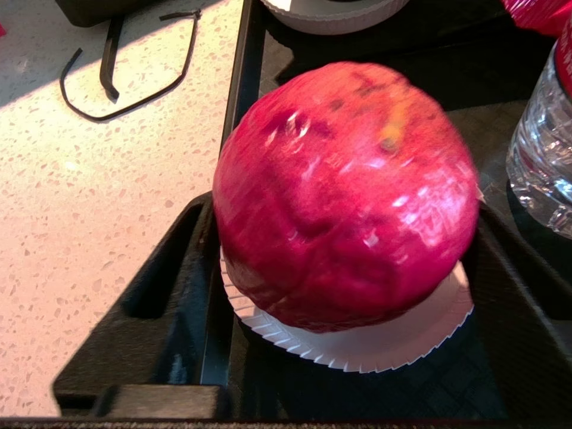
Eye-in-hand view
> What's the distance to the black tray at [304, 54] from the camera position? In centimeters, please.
24.5
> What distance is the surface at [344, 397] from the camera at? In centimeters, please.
15.7
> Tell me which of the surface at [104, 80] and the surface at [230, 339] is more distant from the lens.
surface at [104, 80]
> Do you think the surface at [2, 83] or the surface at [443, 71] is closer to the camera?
surface at [443, 71]
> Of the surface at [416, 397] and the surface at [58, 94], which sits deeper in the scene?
surface at [58, 94]
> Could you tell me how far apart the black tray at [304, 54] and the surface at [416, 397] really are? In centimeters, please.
20.2
